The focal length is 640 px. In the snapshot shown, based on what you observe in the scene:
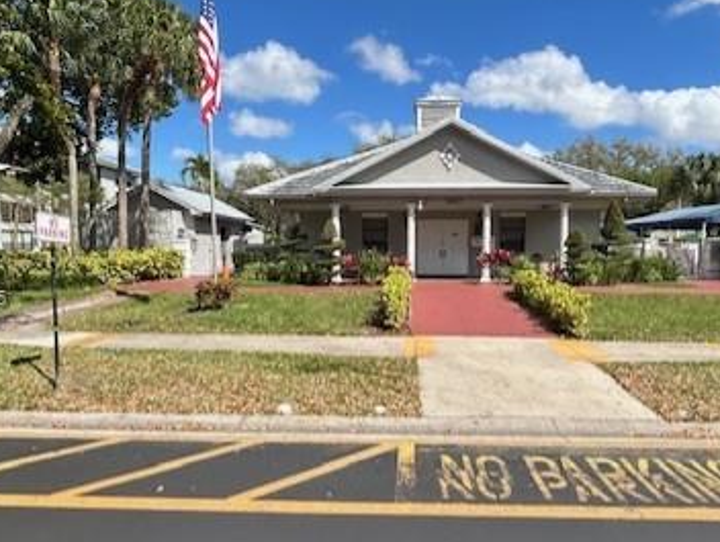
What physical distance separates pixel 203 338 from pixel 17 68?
9.27 meters

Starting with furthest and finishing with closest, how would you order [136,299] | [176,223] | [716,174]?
[716,174] > [176,223] > [136,299]

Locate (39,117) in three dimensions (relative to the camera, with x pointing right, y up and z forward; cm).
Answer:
(-970, 462, 2010)

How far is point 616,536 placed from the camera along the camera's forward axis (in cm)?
380

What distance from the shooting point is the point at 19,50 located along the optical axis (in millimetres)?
16803

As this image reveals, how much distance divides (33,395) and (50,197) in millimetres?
56809

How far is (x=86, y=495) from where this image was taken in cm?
447

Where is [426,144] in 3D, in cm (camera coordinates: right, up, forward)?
(221, 413, 2130)

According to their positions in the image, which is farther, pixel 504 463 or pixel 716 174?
pixel 716 174

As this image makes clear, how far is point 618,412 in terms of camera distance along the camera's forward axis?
20.7 feet

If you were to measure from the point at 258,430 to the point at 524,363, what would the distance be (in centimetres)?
422

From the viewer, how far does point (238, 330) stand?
1147cm

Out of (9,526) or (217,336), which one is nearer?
(9,526)

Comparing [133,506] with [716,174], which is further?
[716,174]

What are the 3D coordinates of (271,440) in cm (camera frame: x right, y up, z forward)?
(-78, -152, 568)

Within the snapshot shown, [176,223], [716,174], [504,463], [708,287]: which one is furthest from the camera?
[716,174]

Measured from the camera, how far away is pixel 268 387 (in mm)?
7273

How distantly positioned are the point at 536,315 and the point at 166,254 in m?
16.4

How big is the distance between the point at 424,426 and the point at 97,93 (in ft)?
79.2

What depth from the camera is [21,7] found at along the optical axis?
1781cm

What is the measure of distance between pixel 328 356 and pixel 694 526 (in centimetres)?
580

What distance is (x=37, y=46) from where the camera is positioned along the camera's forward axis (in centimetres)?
2081

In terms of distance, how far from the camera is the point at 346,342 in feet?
34.3
